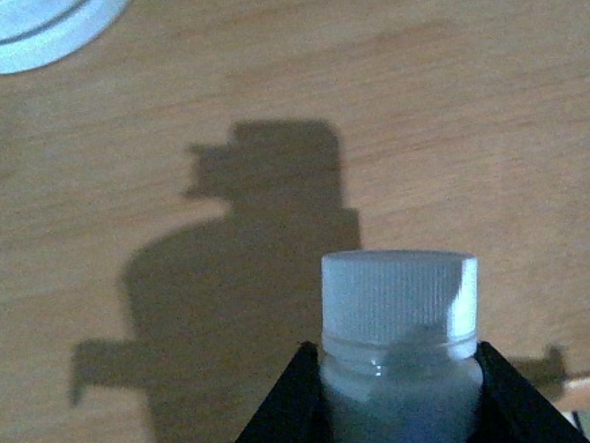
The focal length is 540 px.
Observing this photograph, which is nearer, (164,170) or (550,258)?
(550,258)

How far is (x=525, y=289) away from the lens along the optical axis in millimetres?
192

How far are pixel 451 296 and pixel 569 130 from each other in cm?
17.1

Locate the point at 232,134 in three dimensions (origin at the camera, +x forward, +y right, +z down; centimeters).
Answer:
(25.0, -2.8, -3.9)

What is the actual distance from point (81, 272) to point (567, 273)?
195 millimetres

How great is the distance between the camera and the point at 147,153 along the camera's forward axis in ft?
0.838

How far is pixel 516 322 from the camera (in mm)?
187

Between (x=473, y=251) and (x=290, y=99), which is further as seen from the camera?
(x=290, y=99)

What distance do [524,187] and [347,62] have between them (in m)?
0.102

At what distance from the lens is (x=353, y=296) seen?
8.3 cm

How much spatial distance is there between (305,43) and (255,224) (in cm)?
9.8

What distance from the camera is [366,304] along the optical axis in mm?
82

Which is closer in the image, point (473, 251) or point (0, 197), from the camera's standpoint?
point (473, 251)

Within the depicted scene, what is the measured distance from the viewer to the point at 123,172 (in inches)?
9.97

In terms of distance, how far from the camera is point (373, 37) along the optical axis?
0.850ft

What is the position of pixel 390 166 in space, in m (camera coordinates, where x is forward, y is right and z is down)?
(0.226, 0.041, -0.023)

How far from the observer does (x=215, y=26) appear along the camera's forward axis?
0.928 ft

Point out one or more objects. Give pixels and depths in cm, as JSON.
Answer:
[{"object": "medicine bottle", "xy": [398, 319], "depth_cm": 8.0}]
